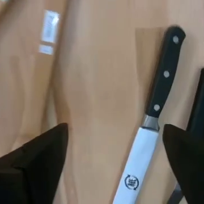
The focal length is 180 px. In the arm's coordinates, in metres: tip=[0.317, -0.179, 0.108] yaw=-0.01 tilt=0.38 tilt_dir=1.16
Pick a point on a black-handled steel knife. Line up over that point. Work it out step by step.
Black-handled steel knife: at (151, 122)
Going straight down, the gripper lands at: (96, 120)
Offset right in the picture ≈ 0.059 m
Offset up in the picture ≈ -0.002 m
Picture right, in the arm's axes = (cos(yaw), sin(yaw)) = (cos(-0.01), sin(-0.01)) = (1.000, -0.010)
Picture up, in the arm's axes = (-sin(yaw), cos(yaw)) = (0.010, 1.000)
Move = offset right × picture right + offset up × picture up = 0.059 × (1.000, -0.010) + (-0.002) × (0.010, 1.000) = (0.059, -0.003) m
New position = tip + move = (0.317, -0.179) + (0.059, -0.003) = (0.376, -0.182) m
Length of the move = √(0.059² + (-0.003)²) = 0.059 m
Lined up already (within 0.02 m)? 0.059 ≥ 0.02, so no
